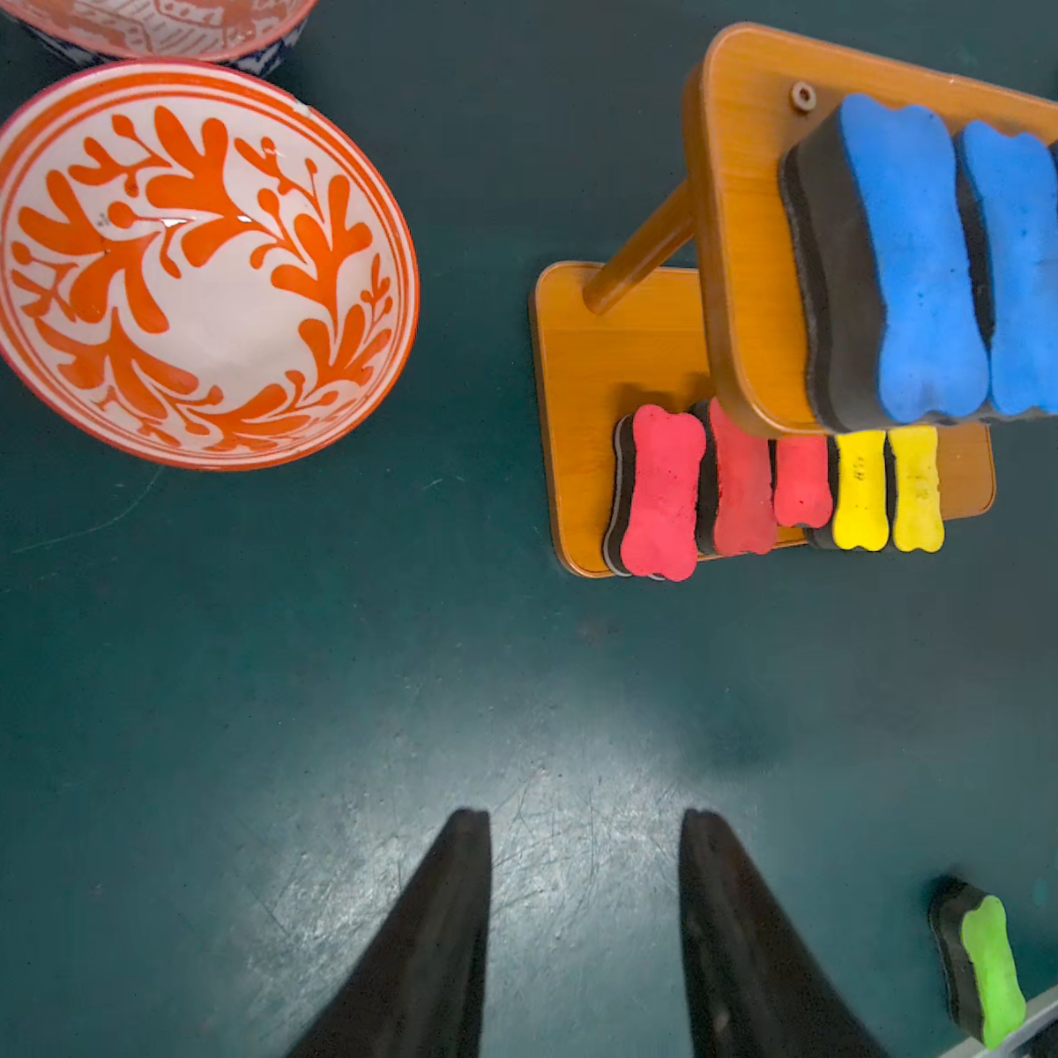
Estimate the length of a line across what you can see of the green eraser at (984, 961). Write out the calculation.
True size ~ 3.9 cm
Edges: (944, 970), (1012, 955)
Size in pixels = sqrt((1012 - 944)**2 + (970 - 955)**2) = 70 px
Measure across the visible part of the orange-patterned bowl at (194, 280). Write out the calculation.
True size ~ 11.2 cm
Edges: (83, 428), (298, 102)
Size in pixels = sqrt((298 - 83)**2 + (428 - 102)**2) = 391 px
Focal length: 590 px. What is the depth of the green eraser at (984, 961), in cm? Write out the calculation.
Depth = focal length * true size / size in pixels = 590 * 3.9 / 70 = 32.9 cm
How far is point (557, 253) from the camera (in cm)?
27.9
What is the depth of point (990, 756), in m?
0.37
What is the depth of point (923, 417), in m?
0.14
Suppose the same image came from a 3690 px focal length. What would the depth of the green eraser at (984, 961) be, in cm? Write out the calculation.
Depth = focal length * true size / size in pixels = 3690 * 3.9 / 70 = 205.6 cm
